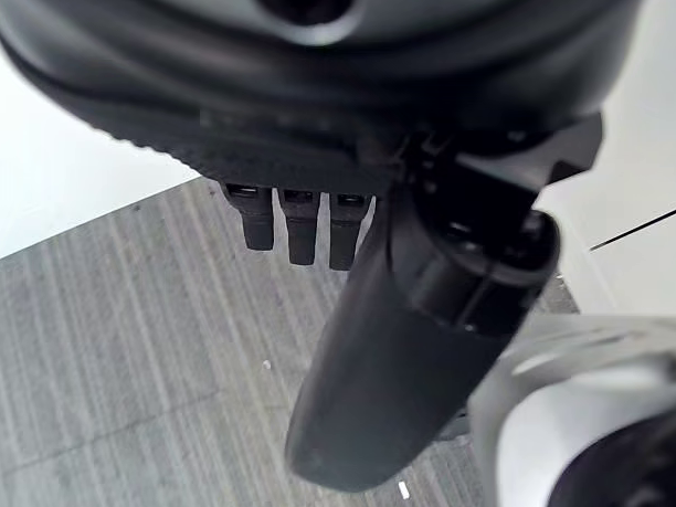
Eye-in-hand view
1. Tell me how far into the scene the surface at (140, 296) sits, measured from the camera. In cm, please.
Approx. 59.2 cm.
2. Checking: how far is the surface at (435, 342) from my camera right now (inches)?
Approx. 2.2 in.
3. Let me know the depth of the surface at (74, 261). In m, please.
Approx. 0.616 m.
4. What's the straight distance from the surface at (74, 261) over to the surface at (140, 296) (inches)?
Approx. 5.6 in.
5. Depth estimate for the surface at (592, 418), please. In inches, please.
Approx. 2.4 in.
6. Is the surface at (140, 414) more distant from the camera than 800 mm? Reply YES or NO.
NO.
